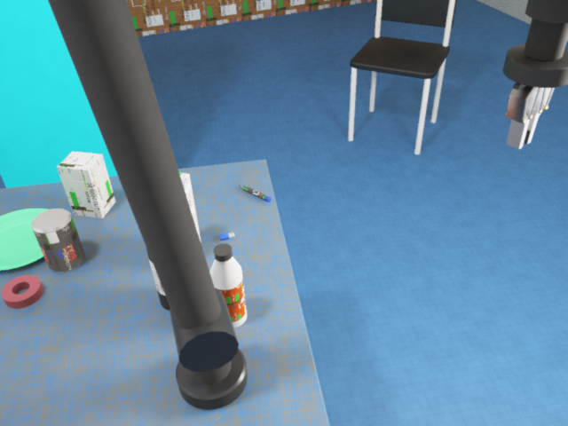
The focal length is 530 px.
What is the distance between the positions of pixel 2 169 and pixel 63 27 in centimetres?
208.3

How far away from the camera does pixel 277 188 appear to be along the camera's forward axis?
266.3cm

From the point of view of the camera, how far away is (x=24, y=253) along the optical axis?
3.627 feet

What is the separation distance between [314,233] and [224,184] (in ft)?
3.743

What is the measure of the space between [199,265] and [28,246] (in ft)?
2.048

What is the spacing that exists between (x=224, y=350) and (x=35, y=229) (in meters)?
0.488

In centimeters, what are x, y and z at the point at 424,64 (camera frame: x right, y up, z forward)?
(70.7, 74.7, 267.3)

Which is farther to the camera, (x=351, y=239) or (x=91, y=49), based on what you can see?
(x=351, y=239)

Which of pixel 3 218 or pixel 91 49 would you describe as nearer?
pixel 91 49

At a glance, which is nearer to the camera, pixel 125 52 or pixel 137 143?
pixel 125 52

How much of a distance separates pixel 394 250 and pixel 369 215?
0.848 feet

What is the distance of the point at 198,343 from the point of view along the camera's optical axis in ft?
2.371

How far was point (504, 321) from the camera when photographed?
195.5 cm

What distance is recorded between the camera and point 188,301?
69.0 cm

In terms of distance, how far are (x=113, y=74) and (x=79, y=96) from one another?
1813 mm

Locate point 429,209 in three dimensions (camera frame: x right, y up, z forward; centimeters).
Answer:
(67.9, 1.5, 248.8)

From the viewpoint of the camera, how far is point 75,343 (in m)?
0.923

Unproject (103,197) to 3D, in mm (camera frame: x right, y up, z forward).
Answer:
(-403, 35, 1188)

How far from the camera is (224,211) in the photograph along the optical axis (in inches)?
47.28

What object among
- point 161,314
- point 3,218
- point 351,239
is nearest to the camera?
point 161,314

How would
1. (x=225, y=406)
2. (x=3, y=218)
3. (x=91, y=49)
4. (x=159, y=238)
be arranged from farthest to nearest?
(x=3, y=218) > (x=225, y=406) > (x=159, y=238) > (x=91, y=49)

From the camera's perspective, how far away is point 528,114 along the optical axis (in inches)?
27.61

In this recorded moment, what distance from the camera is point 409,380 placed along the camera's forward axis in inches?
69.85
